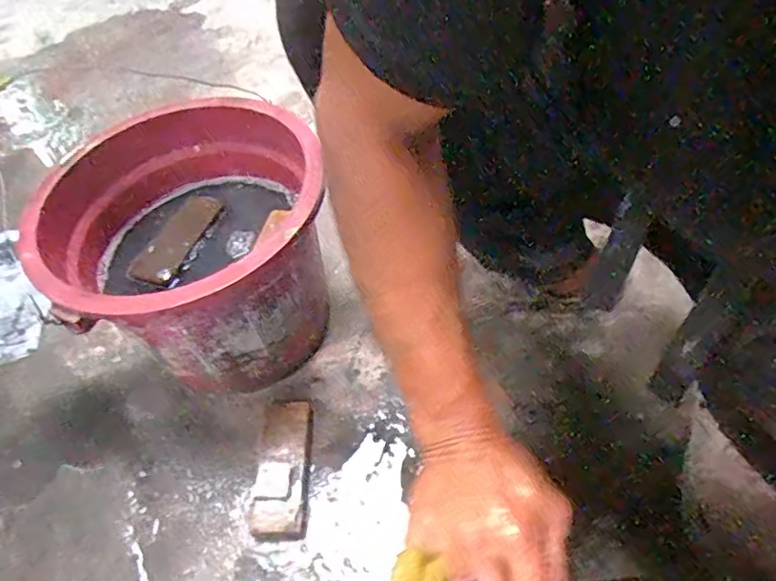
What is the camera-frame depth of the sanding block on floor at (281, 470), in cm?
56.4
